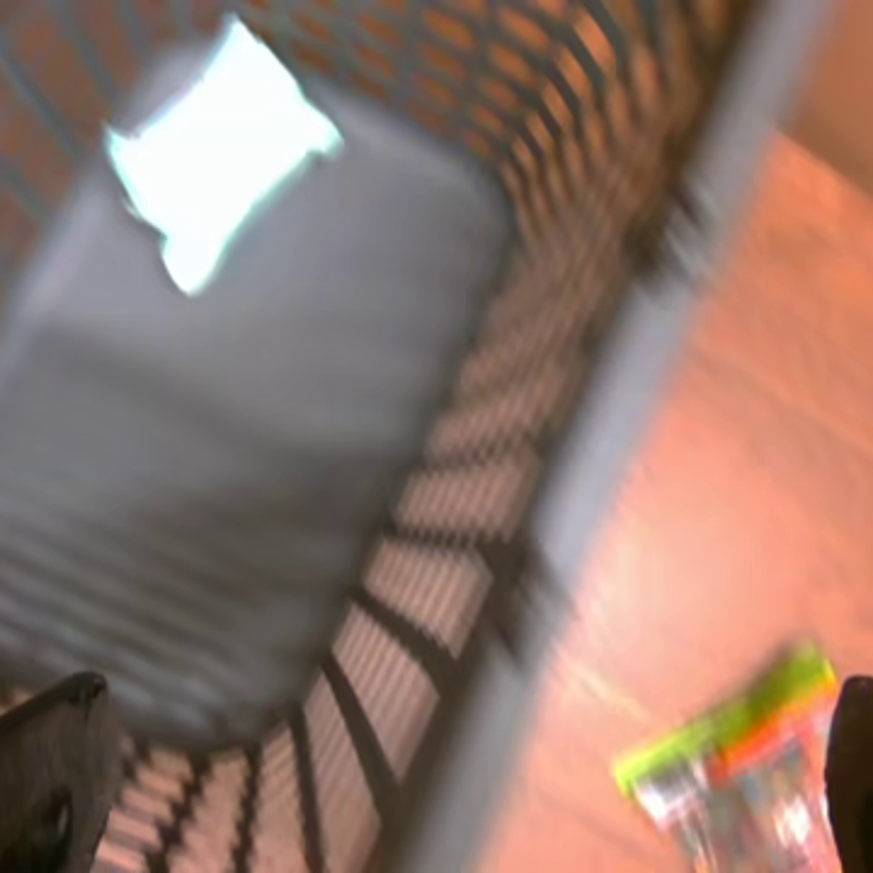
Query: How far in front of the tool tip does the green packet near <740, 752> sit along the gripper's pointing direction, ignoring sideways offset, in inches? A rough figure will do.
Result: 11
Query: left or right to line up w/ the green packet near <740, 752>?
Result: right
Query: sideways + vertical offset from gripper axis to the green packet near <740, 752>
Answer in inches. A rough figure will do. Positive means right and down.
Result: [7, 12]
